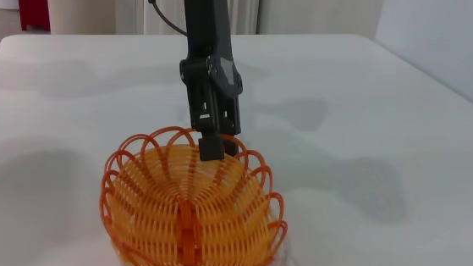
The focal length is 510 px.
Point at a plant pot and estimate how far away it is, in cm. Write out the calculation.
Position in the image: (81, 7)
Opposite edges: (48, 2), (114, 2)
Apparent span = 114 − 48 = 66 px
True span ≈ 28.5 cm
Distance from the camera = focal length × true span ÷ apparent span = 510 × 28.5 ÷ 66 = 220.2 cm
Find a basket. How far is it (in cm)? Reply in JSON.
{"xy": [192, 223], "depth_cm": 39.6}
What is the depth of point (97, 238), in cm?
37.9
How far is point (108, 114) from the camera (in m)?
0.564
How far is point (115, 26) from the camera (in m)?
2.364
